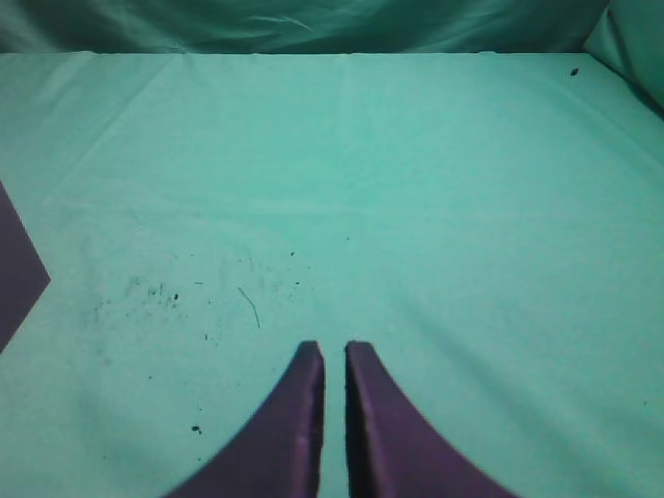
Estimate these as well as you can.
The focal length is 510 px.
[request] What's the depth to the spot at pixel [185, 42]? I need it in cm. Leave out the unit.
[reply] 64.1
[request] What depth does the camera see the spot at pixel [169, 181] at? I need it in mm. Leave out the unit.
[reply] 418
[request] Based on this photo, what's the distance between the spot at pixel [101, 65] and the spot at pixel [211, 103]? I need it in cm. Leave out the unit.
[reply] 19.8
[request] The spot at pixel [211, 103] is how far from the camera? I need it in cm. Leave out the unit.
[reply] 53.6
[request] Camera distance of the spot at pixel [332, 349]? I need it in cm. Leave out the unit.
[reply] 27.6
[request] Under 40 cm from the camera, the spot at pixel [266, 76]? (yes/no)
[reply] No.
